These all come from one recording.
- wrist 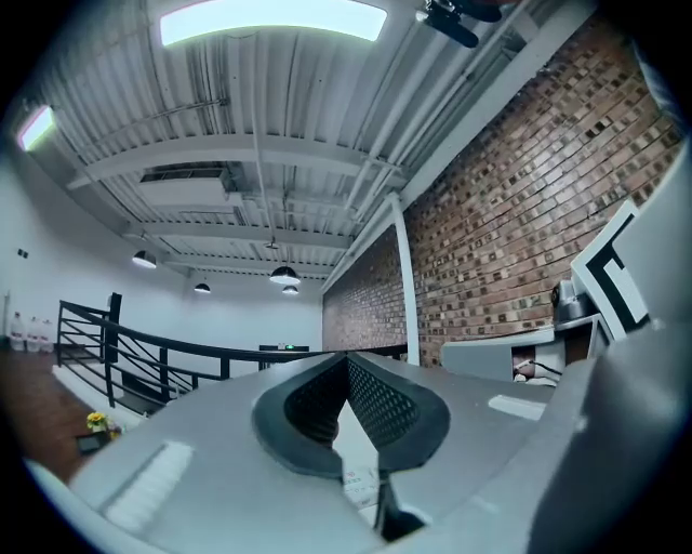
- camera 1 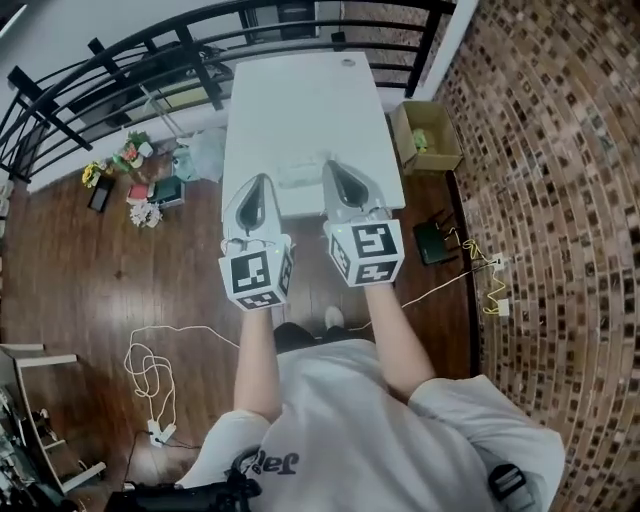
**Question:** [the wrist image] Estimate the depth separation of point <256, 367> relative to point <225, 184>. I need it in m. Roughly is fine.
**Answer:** 3.4m.

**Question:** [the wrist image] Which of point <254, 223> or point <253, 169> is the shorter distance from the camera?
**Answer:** Point <253, 169>.

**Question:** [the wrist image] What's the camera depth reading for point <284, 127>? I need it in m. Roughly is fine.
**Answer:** 1.3m.

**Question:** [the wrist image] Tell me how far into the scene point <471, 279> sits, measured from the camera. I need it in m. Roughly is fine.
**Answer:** 0.9m.

